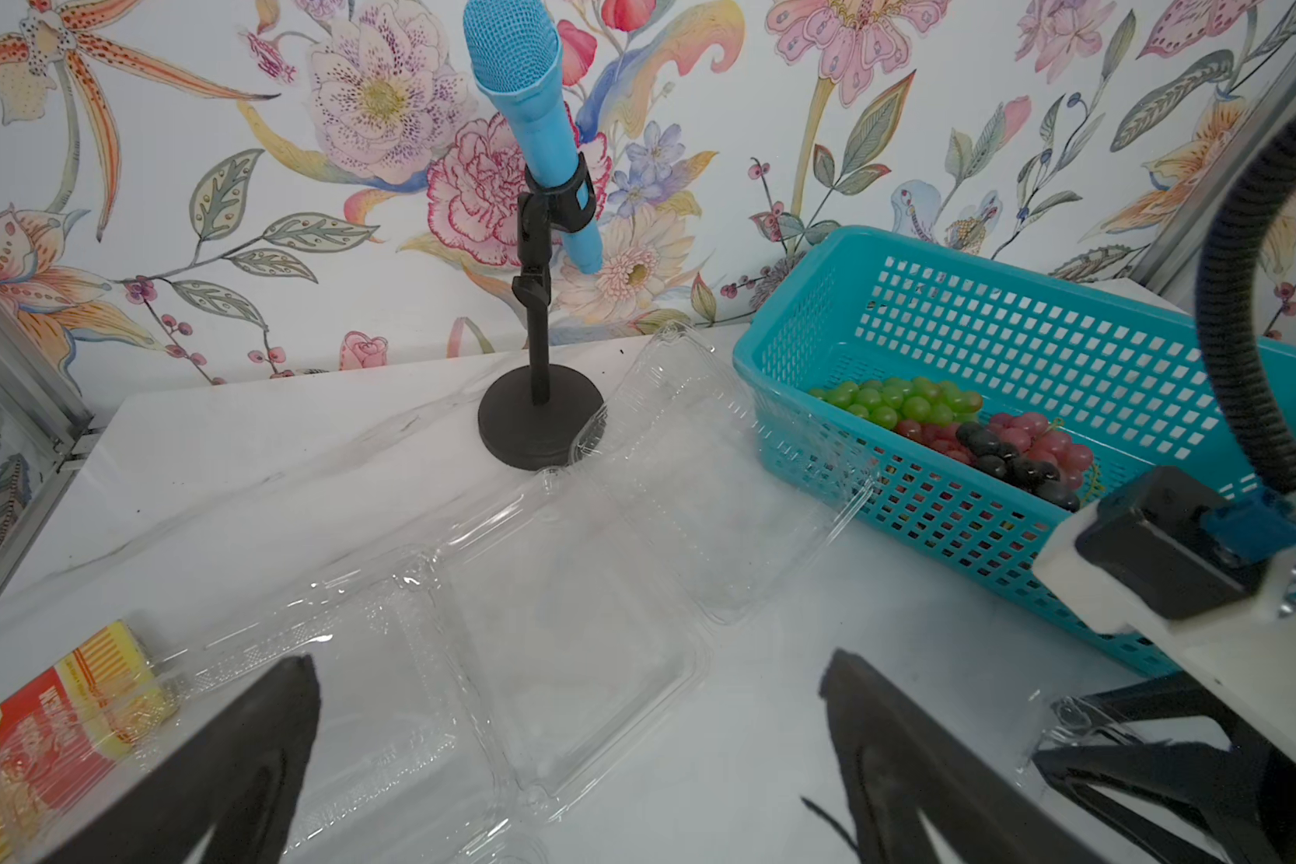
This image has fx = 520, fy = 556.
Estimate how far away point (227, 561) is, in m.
0.368
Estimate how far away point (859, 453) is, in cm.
32.6
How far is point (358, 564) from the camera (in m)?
0.364
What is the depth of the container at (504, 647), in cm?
31.2
